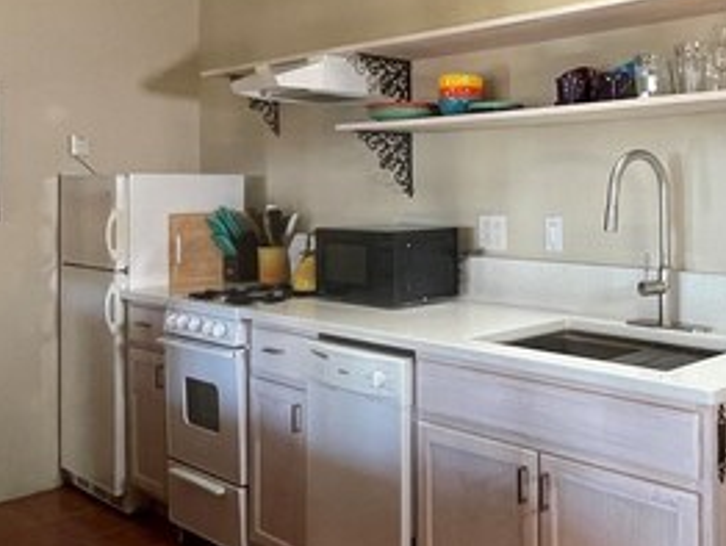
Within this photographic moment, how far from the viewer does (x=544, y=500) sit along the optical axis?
2058 mm

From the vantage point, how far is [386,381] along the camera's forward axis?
2479 mm

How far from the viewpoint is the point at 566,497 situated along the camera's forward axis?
78.9 inches

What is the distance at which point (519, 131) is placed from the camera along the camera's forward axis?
290cm

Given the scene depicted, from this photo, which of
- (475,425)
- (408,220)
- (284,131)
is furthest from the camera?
(284,131)

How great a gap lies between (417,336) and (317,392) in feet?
1.54

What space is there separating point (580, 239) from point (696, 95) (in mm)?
804

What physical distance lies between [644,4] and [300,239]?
206 cm

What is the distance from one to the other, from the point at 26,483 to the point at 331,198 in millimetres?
1858

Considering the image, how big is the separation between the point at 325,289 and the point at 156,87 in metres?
1.77

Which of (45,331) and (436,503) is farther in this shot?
(45,331)

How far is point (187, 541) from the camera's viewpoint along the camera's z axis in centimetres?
362

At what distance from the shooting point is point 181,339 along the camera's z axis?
3.43 meters

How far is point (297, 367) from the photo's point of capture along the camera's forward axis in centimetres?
285

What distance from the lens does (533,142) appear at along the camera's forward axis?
285 cm

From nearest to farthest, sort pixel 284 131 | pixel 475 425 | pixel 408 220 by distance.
1. pixel 475 425
2. pixel 408 220
3. pixel 284 131

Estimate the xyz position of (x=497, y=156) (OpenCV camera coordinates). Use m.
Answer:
(0.49, -0.42, 2.99)

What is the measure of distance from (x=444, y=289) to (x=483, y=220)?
288 millimetres

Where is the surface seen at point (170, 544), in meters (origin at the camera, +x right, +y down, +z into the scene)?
(-0.69, 1.02, 3.63)

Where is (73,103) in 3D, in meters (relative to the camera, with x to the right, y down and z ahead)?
(-1.29, -0.81, 4.27)

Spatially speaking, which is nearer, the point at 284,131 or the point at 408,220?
the point at 408,220

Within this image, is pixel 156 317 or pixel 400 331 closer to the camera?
pixel 400 331

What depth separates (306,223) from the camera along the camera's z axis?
13.1ft
